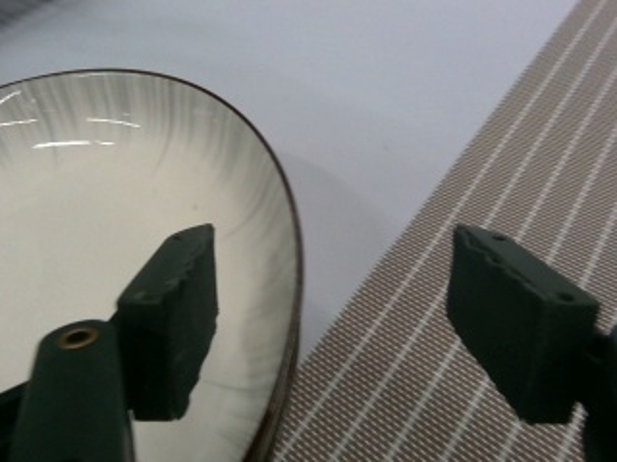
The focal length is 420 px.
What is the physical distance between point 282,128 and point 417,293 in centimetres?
11.0

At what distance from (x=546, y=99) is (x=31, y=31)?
13.39 inches

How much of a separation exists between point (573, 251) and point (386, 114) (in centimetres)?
10.5

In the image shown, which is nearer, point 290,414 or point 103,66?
point 290,414

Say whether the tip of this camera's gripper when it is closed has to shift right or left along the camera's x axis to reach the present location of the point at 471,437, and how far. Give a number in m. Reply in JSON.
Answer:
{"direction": "right", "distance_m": 0.043}

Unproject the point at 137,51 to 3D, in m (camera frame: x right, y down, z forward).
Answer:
(-0.112, -0.118, 0.268)

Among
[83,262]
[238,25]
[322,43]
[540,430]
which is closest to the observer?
[540,430]

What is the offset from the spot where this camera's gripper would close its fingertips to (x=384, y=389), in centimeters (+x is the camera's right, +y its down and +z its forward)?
(1.9, 4.5, 2.3)

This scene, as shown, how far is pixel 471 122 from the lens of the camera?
0.674ft

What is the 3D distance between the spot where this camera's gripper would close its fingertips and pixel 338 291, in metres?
0.05

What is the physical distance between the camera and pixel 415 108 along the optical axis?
21.4cm

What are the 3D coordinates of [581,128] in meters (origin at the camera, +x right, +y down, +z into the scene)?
(0.127, -0.048, 0.198)

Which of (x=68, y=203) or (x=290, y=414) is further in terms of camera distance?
(x=68, y=203)

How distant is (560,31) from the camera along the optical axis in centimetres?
24.5

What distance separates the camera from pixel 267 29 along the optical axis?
0.27 meters

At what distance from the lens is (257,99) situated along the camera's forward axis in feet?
0.75

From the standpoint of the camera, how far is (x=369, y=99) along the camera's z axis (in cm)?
22.2

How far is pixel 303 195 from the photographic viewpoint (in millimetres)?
186

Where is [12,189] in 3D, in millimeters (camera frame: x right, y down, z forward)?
(-128, -18, 176)

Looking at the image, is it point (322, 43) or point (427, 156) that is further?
point (322, 43)

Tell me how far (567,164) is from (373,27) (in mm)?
145

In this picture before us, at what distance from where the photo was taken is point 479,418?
0.421 ft

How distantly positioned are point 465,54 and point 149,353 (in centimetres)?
24.0

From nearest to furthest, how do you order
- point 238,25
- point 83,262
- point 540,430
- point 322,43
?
point 540,430
point 83,262
point 322,43
point 238,25

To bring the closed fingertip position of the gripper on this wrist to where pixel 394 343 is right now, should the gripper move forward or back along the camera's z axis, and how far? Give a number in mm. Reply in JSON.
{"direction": "forward", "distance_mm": 31}

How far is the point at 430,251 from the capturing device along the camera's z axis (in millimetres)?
164

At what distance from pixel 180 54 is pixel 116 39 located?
5.6cm
